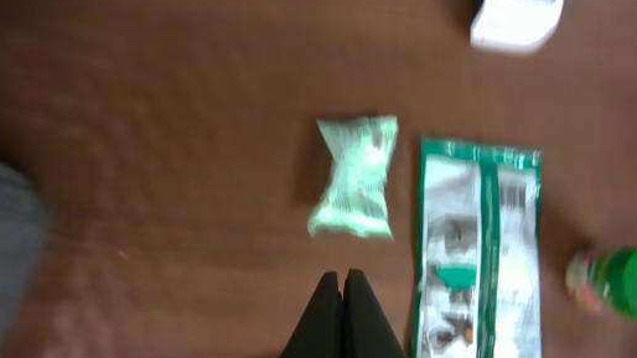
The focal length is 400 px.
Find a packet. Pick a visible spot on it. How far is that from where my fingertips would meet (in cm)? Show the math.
Where the fingertips would meet: at (342, 293), depth ≈ 9.5 cm
Packet: at (476, 335), depth ≈ 39.2 cm
Ahead = object depth - fingertip depth = 39.2 - 9.5 = 29.7 cm
Right of the fingertips ≈ 12.8 cm
Down from the fingertips ≈ 14.7 cm
Distance = √(ahead² + right² + down²) = √(29.7² + 12.8² + 14.7²) = 35.5 cm
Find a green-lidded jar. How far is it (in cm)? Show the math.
Position in the image: (631, 280)
Edge pixels: (629, 248), (629, 316)
Apparent size = 316 - 248 = 68 px
Actual size ≈ 6.0 cm
Distance from the camera = focal length · actual size / apparent size = 400 · 6.0 / 68 = 35.3 cm
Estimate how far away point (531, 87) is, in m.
0.486
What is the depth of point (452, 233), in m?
0.409
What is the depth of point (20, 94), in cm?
40.7
